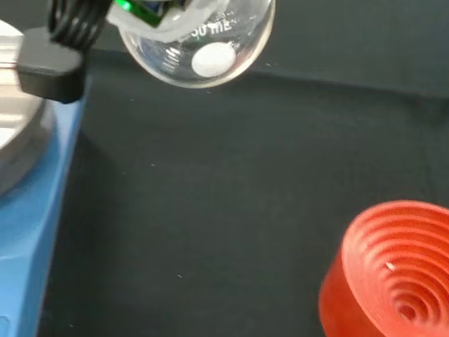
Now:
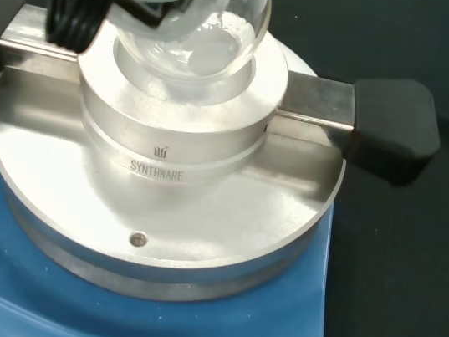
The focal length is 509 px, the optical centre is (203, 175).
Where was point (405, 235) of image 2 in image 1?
[174, 163]
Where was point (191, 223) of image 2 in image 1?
out of view
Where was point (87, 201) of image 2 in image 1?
out of view
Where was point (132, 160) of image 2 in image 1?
out of view
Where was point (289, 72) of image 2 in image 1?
out of view
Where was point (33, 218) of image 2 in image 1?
out of view
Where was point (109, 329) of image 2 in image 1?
out of view
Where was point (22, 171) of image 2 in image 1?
out of view
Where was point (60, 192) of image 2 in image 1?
out of view
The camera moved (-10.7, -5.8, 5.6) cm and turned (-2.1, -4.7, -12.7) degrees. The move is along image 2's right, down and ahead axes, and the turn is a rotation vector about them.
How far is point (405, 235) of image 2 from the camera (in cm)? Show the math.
Same point in image 1: (174, 163)
Lens distortion: small
Corrected for the turn = (174, 163) rotated by (2.1, 4.7, 12.7) degrees = (221, 143)
Shift in x = 221 - 405 = -184 px
Pixels from centre = 221 - 203 = 18 px
Depth = (focal length · move right - pixels from centre · move ahead) / shift = (509 · (-10.7) - 18 · 5.6) / (-184) = (-5446.3 - 100.8) / (-184) = -5547.1 / (-184) = 30.1 cm
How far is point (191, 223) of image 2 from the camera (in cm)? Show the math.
Same point in image 1: out of view, so can't triangulate
Estimated depth ≈ 17.8 cm
